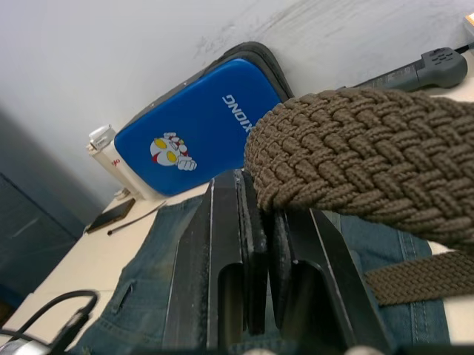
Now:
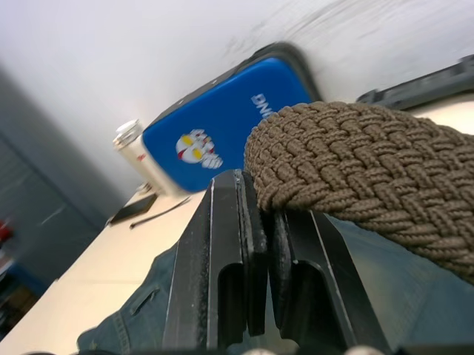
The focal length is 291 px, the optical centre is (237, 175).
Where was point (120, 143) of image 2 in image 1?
[94, 148]
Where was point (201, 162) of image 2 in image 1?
[176, 164]
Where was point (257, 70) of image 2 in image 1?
[226, 71]
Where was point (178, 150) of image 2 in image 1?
[153, 153]
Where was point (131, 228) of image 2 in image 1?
[108, 235]
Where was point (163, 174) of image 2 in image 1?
[139, 179]
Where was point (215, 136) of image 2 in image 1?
[187, 138]
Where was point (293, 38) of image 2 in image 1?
[262, 37]
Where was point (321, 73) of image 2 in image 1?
[291, 72]
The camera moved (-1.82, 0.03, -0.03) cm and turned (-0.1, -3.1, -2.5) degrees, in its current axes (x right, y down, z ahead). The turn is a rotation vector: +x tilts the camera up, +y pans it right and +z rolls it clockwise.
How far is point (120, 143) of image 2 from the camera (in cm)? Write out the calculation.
Same point in image 1: (94, 148)
Lens distortion: small
Corrected for the turn = (94, 148) rotated by (0.1, 3.1, 2.5) degrees = (114, 142)
Parallax in x = 114 - 120 = -6 px, too small to triangulate
Estimated depth ≈ 73.5 cm
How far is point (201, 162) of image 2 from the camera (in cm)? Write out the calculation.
Same point in image 1: (176, 164)
Lens distortion: small
Corrected for the turn = (176, 164) rotated by (0.1, 3.1, 2.5) degrees = (193, 161)
Parallax in x = 193 - 201 = -8 px, too small to triangulate
Estimated depth ≈ 61.8 cm
